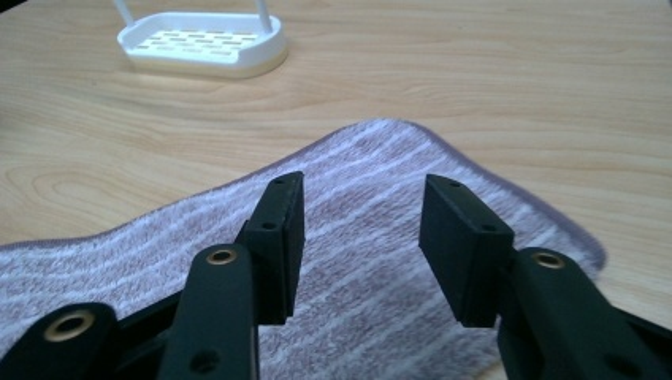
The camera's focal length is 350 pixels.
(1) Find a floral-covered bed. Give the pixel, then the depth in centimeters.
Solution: No floral-covered bed in this image.
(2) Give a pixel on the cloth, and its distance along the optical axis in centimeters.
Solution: (357, 238), 16.7 cm
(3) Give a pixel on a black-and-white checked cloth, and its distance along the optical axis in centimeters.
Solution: No black-and-white checked cloth visible.
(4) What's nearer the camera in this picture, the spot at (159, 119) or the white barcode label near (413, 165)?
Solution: Not visible.
